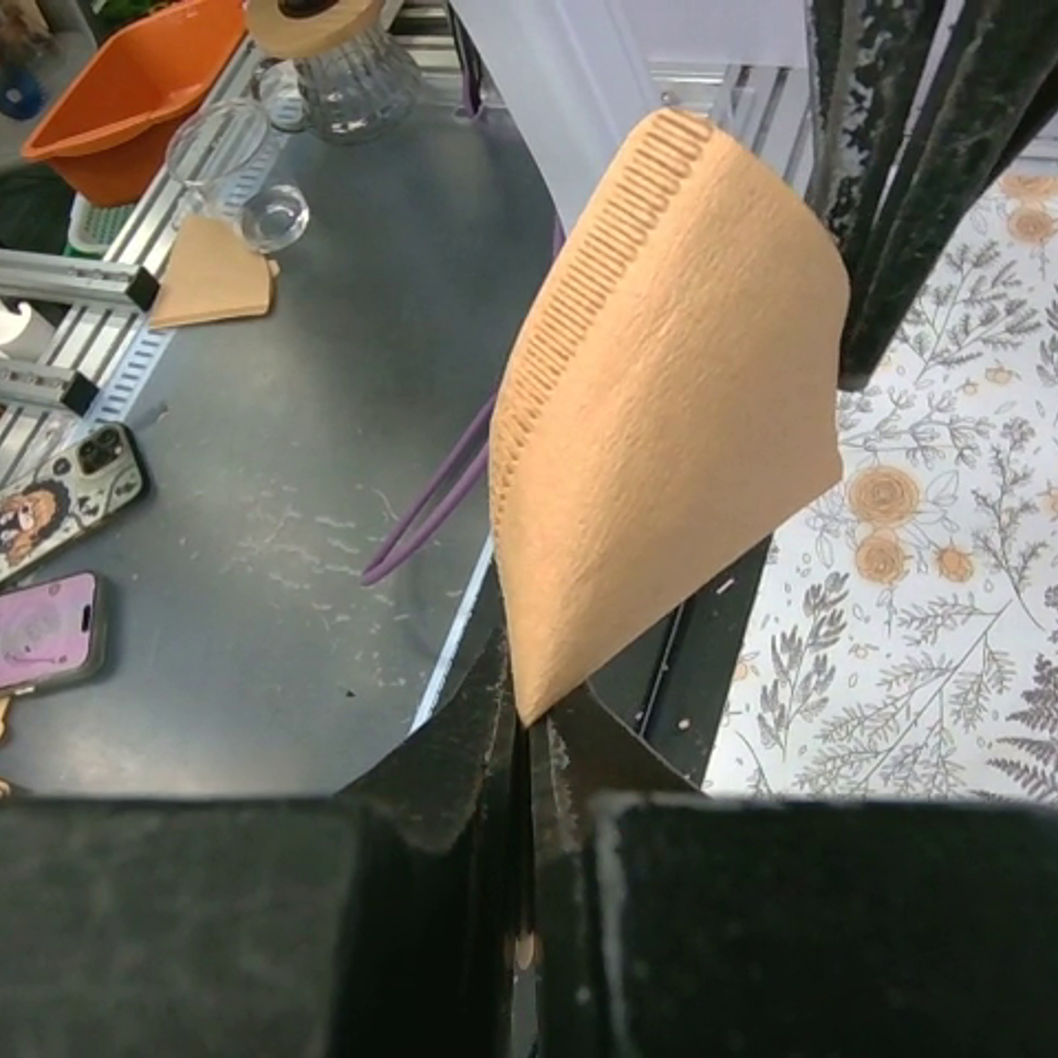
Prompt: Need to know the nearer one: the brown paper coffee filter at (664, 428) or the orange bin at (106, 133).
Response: The brown paper coffee filter is the nearer one.

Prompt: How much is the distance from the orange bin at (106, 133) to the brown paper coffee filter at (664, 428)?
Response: The distance is about 123.9 cm.

